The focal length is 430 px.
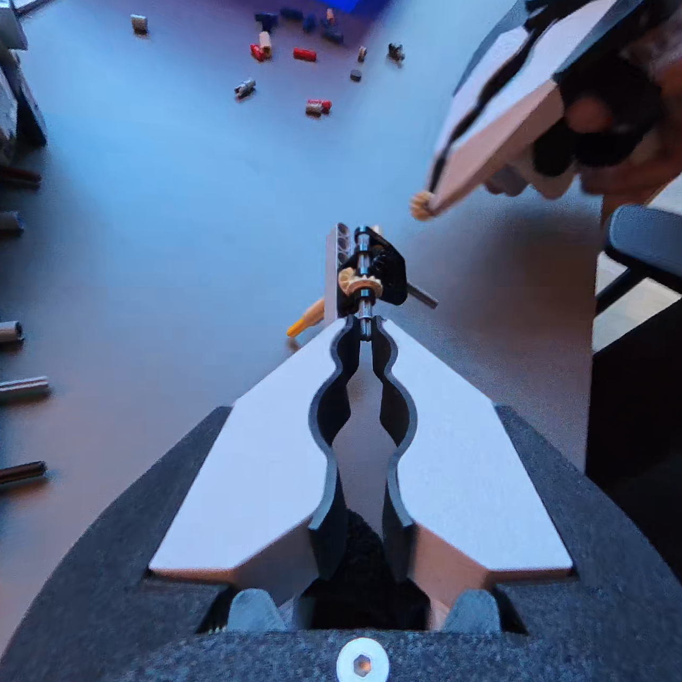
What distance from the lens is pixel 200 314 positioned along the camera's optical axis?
194mm

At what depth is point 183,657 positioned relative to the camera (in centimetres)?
4.9

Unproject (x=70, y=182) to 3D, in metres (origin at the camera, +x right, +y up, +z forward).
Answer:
(-0.127, 0.073, 0.219)

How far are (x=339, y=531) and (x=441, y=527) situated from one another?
2.2 cm

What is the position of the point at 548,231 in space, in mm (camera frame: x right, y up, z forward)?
(131, 67, 265)

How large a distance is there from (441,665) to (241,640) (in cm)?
2.4

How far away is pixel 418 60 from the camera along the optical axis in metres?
0.340

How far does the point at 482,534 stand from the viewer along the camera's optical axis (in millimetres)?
66

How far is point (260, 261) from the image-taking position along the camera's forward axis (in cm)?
21.5

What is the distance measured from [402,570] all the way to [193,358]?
135 mm

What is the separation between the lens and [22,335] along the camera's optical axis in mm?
174

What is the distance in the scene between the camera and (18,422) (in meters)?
0.158

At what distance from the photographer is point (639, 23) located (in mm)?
158

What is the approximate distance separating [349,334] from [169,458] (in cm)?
6.2

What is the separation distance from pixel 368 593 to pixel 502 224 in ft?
0.716

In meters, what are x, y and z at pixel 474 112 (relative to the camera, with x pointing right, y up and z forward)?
(0.061, 0.101, 0.196)

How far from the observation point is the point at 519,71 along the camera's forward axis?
0.183 meters
